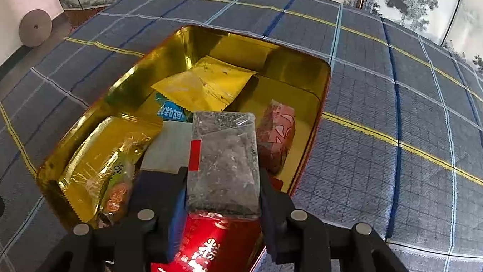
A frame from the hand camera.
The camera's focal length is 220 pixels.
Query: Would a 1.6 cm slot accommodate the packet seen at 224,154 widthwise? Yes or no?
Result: no
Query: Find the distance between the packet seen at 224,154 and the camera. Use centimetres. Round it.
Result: 11 cm.
